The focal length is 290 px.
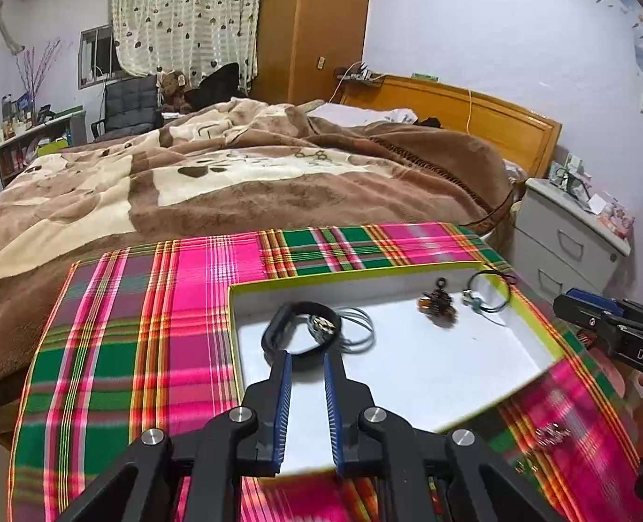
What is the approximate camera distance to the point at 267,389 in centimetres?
8.9

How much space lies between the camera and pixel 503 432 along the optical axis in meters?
0.16

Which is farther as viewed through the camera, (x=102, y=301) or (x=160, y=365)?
(x=102, y=301)

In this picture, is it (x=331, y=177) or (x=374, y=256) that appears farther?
(x=331, y=177)

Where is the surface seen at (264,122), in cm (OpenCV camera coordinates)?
(-23.0, -58.6, 109.5)

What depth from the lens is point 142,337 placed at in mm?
202

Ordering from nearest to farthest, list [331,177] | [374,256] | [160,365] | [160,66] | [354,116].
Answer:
[160,365] → [374,256] → [331,177] → [354,116] → [160,66]

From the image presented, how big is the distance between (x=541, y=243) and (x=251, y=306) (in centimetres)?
88.9

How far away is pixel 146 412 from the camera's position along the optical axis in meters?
0.15

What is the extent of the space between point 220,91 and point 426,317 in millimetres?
2374

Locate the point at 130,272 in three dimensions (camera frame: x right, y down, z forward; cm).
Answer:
(-20.9, 0.9, 26.7)

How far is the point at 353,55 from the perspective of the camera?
169.9 centimetres

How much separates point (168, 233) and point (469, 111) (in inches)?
54.68

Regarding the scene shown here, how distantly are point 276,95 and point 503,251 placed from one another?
1814mm

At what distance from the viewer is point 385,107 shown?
159.3 cm

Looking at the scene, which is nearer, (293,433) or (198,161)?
(293,433)

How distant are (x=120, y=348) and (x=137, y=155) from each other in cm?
84.0

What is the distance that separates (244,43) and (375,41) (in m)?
1.10

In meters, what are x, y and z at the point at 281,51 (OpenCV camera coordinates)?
(-0.263, -1.490, 1.633)

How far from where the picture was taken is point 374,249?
1.164 feet

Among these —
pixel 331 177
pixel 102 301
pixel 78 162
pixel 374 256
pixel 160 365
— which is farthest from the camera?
pixel 78 162

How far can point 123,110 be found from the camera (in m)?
1.63

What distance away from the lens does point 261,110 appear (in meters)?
1.19
